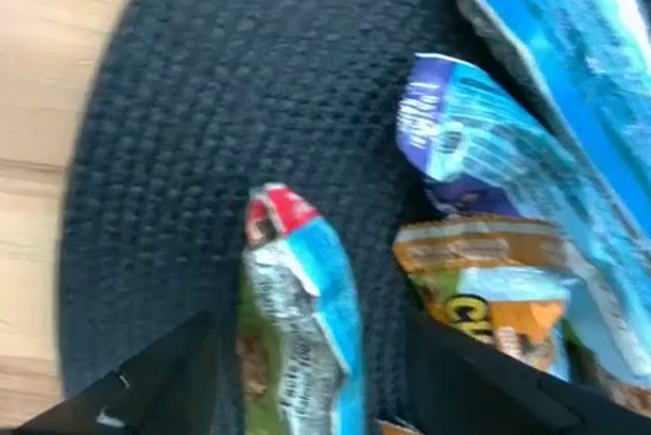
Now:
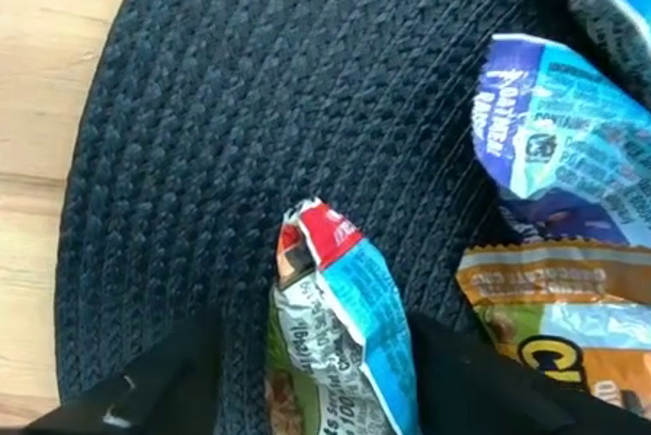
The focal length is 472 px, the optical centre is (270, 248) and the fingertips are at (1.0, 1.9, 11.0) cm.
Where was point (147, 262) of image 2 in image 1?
[137, 238]
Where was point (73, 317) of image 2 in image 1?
[72, 286]
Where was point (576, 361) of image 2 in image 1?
[486, 313]
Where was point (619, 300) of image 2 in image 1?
[517, 263]
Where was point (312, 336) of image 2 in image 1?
[276, 289]
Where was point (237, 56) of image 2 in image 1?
[214, 65]
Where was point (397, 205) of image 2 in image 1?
[347, 191]
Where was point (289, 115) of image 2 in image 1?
[258, 115]
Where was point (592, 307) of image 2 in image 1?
[497, 270]
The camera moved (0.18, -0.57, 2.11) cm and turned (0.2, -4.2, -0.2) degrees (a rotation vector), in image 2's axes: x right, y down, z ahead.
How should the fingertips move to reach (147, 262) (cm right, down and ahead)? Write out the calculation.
Match in image 1: (137, 238)
Lens distortion: small
Corrected for the turn = (137, 238) rotated by (-0.2, 4.2, 0.2) degrees = (174, 239)
Parallax in x = 174 - 147 = 27 px
Pixels from centre = 174 - 270 = -96 px
Depth = (focal length * move right - pixels from centre * move ahead) / parallax = (472 * 0.18 - (-96) * 2.11) / 27 = (84.96 - (-202.56)) / 27 = 287.52 / 27 = 10.6 cm
Right of the camera = (x - centre x) * depth / focal length = (147 - 270) * 10.6 / 472 = -2.8 cm
Down from the camera = (y - centre y) * depth / focal length = (262 - 248) * 10.6 / 472 = 0.3 cm
From the fingertips = (right, down, depth) - fingertips = (-2.8, 0.3, 10.6) - (1.0, 1.9, 11.0) = (-3.8, -1.6, -0.4) cm
Is that point where the fingertips would close? maybe
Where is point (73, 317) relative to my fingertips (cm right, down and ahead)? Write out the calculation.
Match in image 1: (72, 286)
Lens distortion: small
Corrected for the turn = (72, 286) rotated by (-0.2, 4.2, 0.2) degrees = (111, 286)
Parallax in x = 111 - 73 = 38 px
Pixels from centre = 111 - 270 = -159 px
Depth = (focal length * move right - pixels from centre * move ahead) / parallax = (472 * 0.18 - (-159) * 2.11) / 38 = (84.96 - (-335.49)) / 38 = 420.45 / 38 = 11.1 cm
Right of the camera = (x - centre x) * depth / focal length = (73 - 270) * 11.1 / 472 = -4.6 cm
Down from the camera = (y - centre y) * depth / focal length = (317 - 248) * 11.1 / 472 = 1.6 cm
From the fingertips = (right, down, depth) - fingertips = (-4.6, 1.6, 11.1) - (1.0, 1.9, 11.0) = (-5.6, -0.3, 0.1) cm
Is that point where the fingertips would close? no
